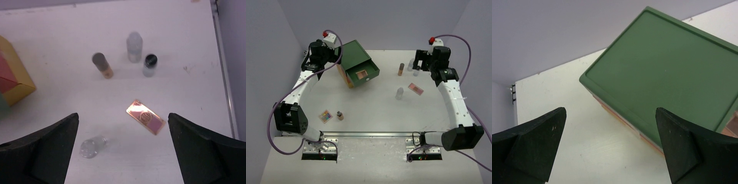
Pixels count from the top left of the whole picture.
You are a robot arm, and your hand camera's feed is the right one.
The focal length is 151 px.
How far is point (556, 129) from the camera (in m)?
0.13
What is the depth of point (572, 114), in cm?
44.9
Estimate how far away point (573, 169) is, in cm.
39.5
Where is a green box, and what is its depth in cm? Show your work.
Pixel: (664, 76)
Endpoints: (621, 34), (725, 124)
Size in pixels = √((725 - 621)² + (124 - 34)²) = 138 px
Actual size ≈ 20.4 cm
Depth = focal length · actual size / size in pixels = 151 · 20.4 / 138 = 22.3 cm
